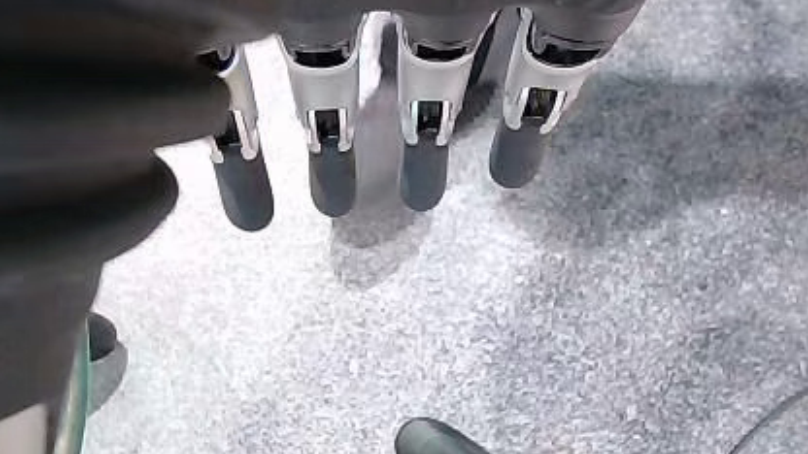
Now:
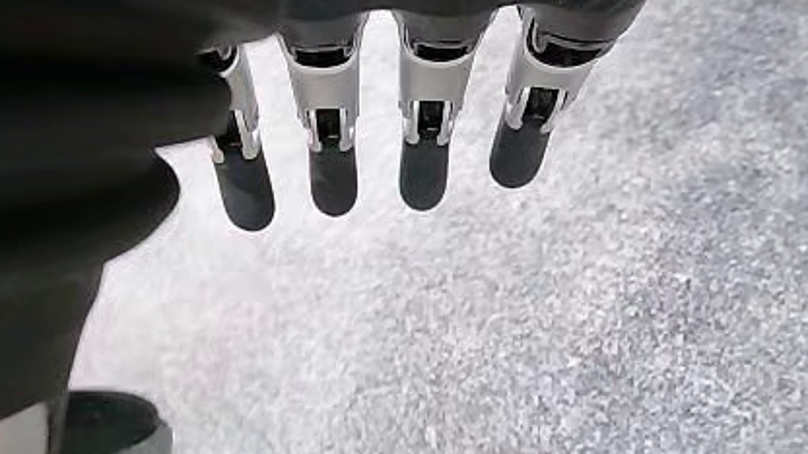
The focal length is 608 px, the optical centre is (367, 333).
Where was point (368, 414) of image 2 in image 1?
[302, 347]
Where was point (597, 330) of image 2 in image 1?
[491, 292]
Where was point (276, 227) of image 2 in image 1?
hidden
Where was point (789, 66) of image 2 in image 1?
[660, 100]
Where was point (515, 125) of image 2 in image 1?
on the gripper
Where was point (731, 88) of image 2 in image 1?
[613, 110]
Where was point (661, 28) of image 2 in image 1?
hidden
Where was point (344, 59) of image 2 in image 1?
on the gripper
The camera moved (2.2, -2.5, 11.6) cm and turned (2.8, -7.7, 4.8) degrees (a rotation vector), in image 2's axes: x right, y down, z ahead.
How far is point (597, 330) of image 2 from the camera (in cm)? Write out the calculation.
Match in image 1: (491, 292)
Lens distortion: small
Without the rotation = (491, 292) rotated by (-2.8, 7.7, -4.8) degrees = (576, 307)
Shift in y = 307 - 330 = -23 px
Pixels from centre = 307 - 333 = -26 px
Depth = (focal length * move down - pixels from centre * move ahead) / shift = (608 * (-2.5) - (-26) * 11.6) / (-23) = (-1520 - (-301.6)) / (-23) = -1218.4 / (-23) = 53.0 cm
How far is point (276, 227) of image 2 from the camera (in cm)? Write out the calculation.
Match in image 1: hidden, so can't triangulate
Estimated depth: about 66.2 cm
